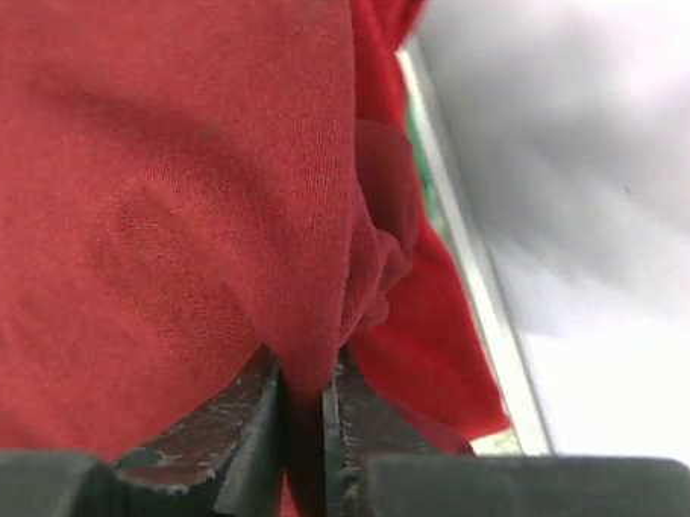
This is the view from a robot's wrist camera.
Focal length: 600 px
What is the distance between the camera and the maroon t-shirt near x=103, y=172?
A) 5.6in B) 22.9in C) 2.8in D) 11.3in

A

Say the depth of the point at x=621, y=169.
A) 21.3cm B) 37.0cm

A

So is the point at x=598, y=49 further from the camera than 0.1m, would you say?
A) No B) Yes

B

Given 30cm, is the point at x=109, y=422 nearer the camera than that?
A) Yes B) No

A

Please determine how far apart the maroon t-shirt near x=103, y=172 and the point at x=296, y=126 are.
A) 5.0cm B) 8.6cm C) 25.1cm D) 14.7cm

A

